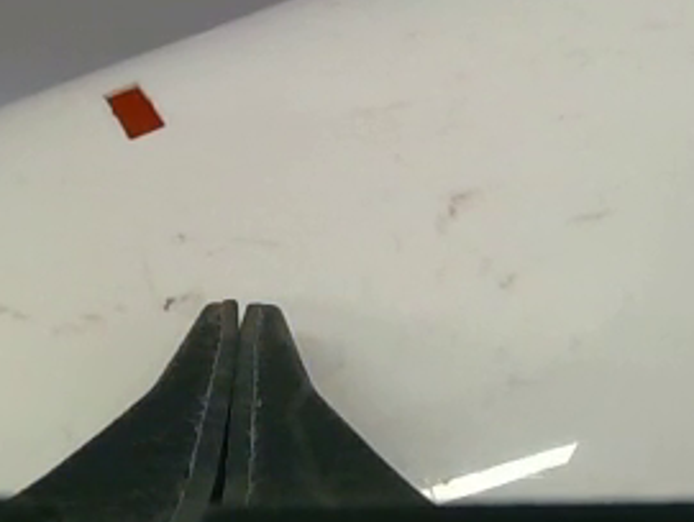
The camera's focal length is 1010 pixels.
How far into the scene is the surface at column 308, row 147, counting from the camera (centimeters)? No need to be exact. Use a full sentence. The surface at column 308, row 147 appears at a camera distance of 17 cm.
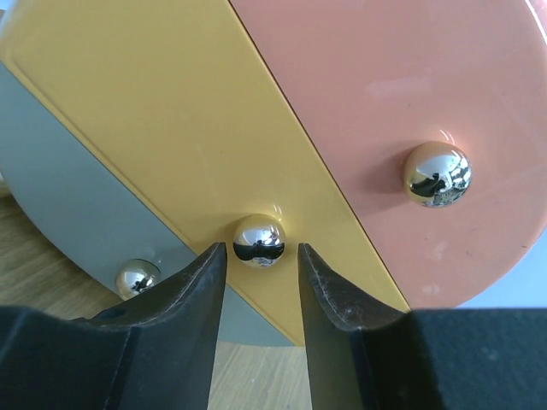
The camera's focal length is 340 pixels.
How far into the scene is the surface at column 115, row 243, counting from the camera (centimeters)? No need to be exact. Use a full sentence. The surface at column 115, row 243 appears at a camera distance of 17 cm.
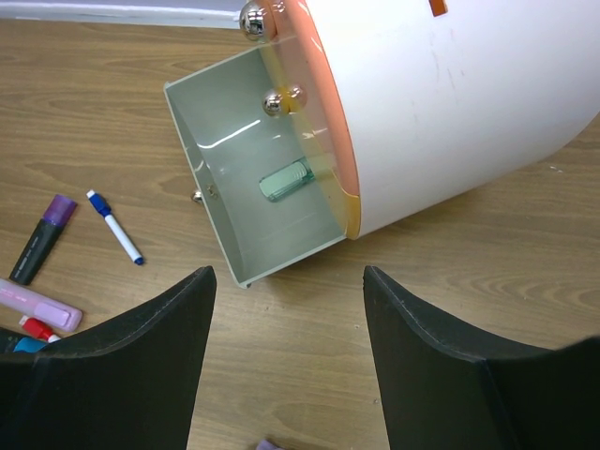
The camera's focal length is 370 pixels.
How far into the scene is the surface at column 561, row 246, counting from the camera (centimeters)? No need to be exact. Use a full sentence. The surface at column 561, row 246 appears at a camera distance of 35 cm.
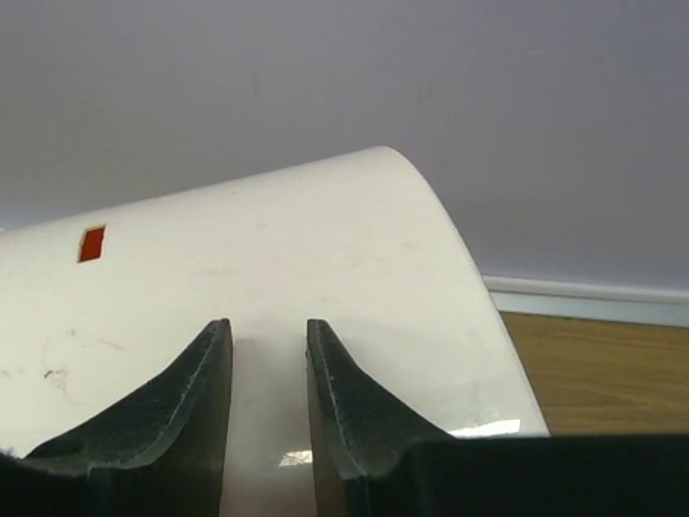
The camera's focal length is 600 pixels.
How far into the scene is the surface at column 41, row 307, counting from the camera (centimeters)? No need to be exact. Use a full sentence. The surface at column 41, row 307 appears at a camera distance of 16 cm.
